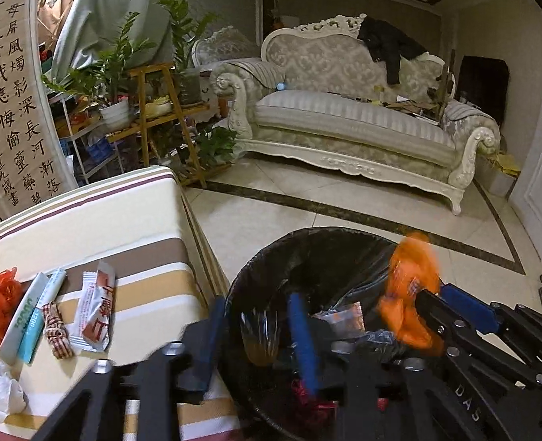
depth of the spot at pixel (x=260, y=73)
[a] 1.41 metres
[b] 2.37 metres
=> [a] 1.41 metres
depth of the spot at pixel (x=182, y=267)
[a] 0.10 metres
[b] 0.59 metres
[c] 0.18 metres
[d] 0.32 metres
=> [c] 0.18 metres
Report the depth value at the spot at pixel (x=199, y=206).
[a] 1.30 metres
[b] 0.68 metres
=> [a] 1.30 metres
